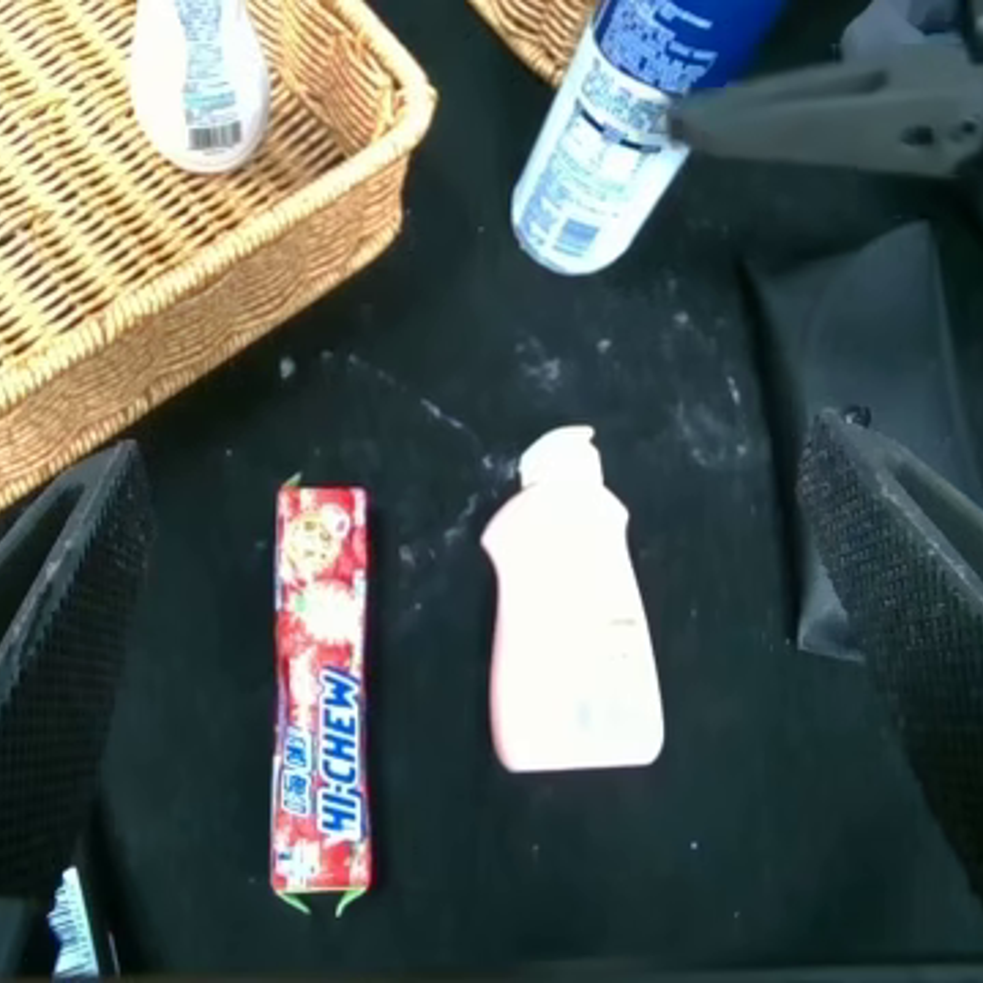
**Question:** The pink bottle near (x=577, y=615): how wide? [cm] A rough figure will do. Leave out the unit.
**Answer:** 5

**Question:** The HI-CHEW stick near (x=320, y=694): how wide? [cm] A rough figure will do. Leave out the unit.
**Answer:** 3

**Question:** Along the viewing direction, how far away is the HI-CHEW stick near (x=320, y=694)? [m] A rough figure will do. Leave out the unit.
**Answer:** 0.28

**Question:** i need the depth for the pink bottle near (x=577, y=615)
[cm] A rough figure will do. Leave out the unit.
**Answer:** 29

